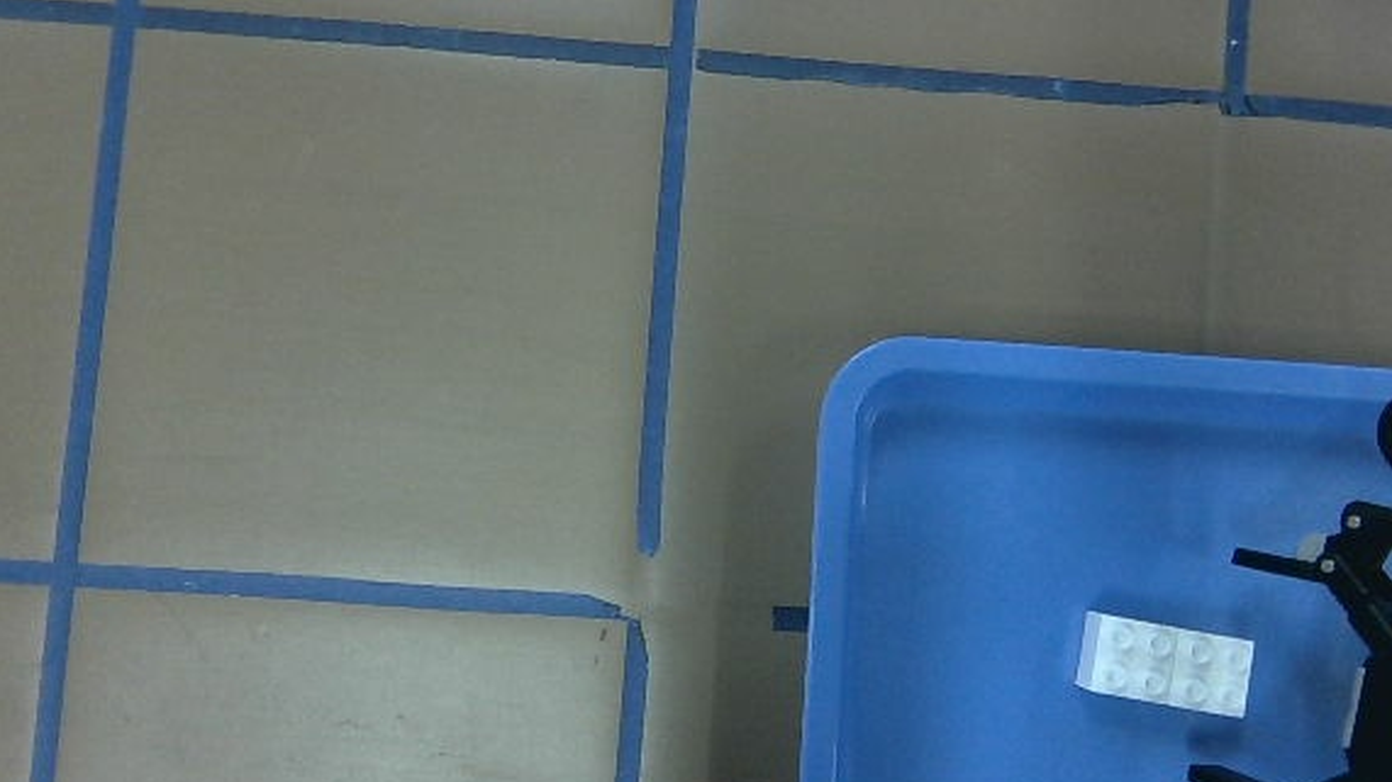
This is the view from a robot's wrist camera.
What does the white block measure across? [cm] No need to be exact. Spell it out.
Answer:
Three centimetres.
Need to know how long the white block is before moving on. [cm] No need to be exact. Spell it out.
Answer:
Seven centimetres.
For this image, determine the depth of the white block. [cm] No need to be exact. Spell it out.
Answer:
Forty-seven centimetres.
